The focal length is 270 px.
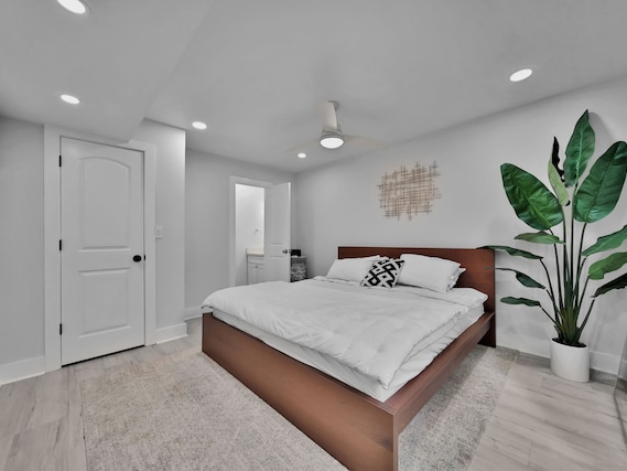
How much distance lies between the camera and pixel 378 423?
1.22m

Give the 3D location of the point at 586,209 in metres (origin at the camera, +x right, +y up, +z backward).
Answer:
(2.12, 0.20, -1.96)

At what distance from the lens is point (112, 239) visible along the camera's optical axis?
9.04 feet

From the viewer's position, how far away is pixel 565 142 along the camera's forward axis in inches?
90.3

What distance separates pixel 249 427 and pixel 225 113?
8.95 ft

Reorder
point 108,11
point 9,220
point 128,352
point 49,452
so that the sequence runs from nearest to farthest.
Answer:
point 108,11 < point 49,452 < point 9,220 < point 128,352

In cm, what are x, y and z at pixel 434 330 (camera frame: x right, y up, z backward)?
(79, -61, -168)

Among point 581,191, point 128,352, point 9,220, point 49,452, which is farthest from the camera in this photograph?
point 128,352

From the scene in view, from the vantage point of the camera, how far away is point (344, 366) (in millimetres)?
1418

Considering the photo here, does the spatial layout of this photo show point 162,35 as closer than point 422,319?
Yes

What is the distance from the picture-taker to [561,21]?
1.53 m

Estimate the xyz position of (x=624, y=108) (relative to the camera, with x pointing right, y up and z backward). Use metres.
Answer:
(2.52, 1.02, -2.03)

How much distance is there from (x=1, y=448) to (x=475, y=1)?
3.54 meters

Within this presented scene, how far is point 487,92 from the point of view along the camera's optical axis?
229 centimetres

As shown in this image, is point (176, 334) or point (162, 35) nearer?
point (162, 35)

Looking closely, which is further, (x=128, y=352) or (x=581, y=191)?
(x=128, y=352)

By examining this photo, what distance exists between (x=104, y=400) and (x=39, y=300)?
47.3 inches

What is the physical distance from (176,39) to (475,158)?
2.88 m

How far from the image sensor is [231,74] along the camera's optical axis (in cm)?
213

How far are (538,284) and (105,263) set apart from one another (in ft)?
13.0

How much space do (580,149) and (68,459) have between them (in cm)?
390

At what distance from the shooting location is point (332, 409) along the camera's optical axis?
142 cm

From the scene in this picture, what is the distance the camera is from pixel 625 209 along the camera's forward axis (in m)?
2.02
